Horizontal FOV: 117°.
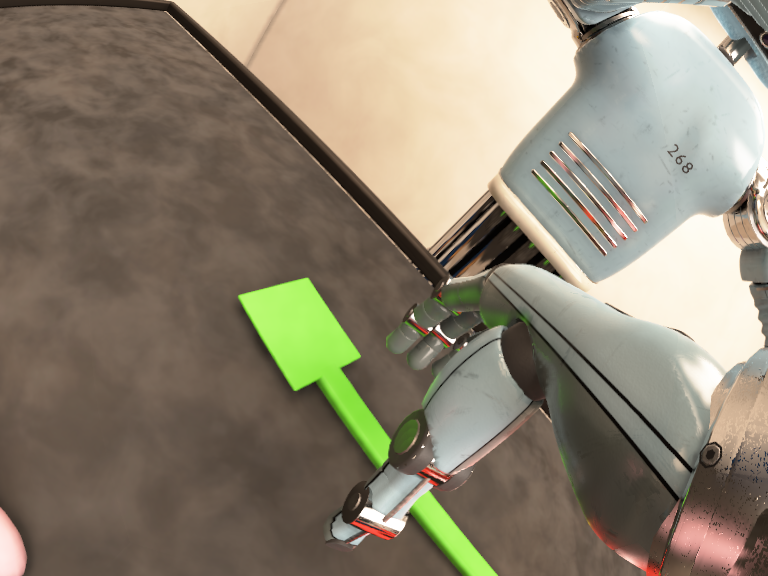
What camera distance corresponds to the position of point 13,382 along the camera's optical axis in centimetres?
12.6

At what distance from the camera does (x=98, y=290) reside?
0.625ft

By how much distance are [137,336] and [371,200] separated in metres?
0.309

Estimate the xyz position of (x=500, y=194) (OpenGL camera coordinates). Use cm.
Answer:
(15.6, 12.5, -47.6)

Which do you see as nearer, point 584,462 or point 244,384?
point 584,462

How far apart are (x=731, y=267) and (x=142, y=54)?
6.150ft

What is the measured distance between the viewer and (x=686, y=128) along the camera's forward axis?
31.1 cm

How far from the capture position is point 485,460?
0.304 metres

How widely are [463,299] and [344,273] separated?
18.6 centimetres

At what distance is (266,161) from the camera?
1.259 feet

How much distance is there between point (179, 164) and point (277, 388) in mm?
225

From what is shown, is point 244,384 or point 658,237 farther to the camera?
point 658,237

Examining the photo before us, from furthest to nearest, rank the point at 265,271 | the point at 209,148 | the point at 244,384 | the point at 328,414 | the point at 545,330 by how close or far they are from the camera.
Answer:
the point at 209,148
the point at 265,271
the point at 328,414
the point at 244,384
the point at 545,330

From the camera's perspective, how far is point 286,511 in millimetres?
185

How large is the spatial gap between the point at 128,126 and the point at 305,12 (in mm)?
1835

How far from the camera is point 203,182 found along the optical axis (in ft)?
1.003

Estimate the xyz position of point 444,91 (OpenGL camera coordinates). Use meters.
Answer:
(0.256, 0.832, -1.431)

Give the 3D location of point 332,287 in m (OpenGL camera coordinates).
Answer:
(-0.045, 0.000, -0.326)

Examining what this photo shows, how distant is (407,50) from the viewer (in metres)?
1.433

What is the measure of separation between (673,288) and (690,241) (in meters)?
0.207

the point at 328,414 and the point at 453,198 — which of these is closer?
the point at 328,414

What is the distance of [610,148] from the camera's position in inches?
14.89

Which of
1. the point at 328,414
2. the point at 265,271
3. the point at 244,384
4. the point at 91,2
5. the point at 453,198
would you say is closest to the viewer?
the point at 244,384
